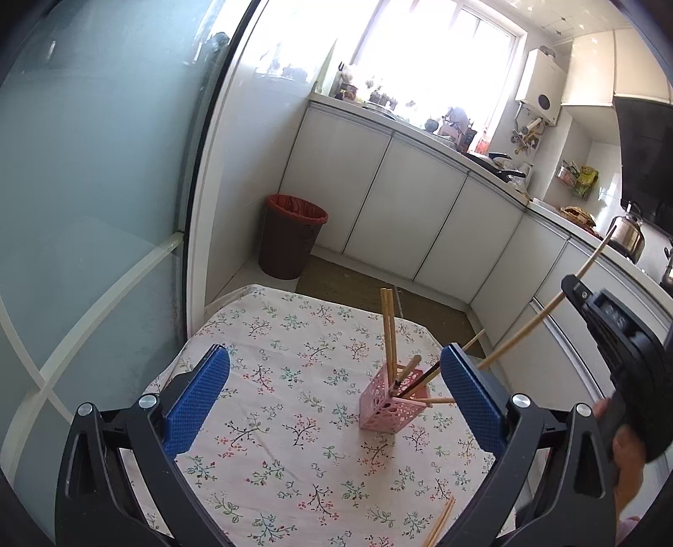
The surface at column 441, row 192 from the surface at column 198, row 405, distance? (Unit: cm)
Measured in 3D, the distance from the surface at column 441, row 192 to the surface at column 198, row 405 is 124.0 centimeters.
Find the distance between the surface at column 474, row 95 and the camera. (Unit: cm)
The image puts the surface at column 474, row 95 at a depth of 132.8 centimeters.
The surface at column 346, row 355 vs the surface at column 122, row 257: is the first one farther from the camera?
yes
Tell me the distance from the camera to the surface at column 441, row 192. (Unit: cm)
From where the picture was taken, the surface at column 441, row 192 is about 110.3 centimeters away.
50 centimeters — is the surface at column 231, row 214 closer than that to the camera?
no
